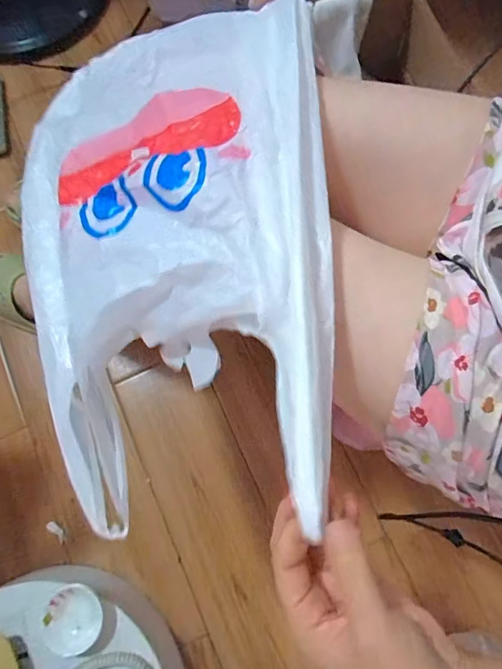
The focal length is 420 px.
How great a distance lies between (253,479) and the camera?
690 mm

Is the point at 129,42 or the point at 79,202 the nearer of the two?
the point at 79,202

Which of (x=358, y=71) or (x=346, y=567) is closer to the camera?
(x=346, y=567)

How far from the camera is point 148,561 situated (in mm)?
639

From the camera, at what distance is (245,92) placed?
0.34 metres

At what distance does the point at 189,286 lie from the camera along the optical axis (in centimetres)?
30.6

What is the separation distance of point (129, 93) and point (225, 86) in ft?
0.32

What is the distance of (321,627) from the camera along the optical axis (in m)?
0.23

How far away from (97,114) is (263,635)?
2.269ft

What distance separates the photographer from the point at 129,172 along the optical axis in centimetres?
33.9

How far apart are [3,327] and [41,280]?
0.42m

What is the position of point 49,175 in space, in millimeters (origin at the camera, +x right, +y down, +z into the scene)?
(-187, -147, 400)

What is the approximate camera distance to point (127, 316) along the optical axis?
1.063 feet

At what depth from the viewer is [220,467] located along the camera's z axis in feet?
2.29

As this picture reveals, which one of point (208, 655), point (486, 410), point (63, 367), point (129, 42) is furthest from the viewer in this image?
point (208, 655)

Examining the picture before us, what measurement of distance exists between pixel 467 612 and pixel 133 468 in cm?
54.8

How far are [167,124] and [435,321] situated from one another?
25.7 centimetres

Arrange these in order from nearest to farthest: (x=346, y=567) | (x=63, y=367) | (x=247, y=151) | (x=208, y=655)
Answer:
1. (x=346, y=567)
2. (x=247, y=151)
3. (x=63, y=367)
4. (x=208, y=655)

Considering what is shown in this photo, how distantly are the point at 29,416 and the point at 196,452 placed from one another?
0.28 meters

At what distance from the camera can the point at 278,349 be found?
260mm

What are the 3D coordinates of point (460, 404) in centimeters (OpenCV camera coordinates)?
(13.7, 4.6, 27.4)

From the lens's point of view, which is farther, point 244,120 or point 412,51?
point 412,51

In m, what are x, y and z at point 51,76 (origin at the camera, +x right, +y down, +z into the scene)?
(-0.415, -0.539, 0.898)
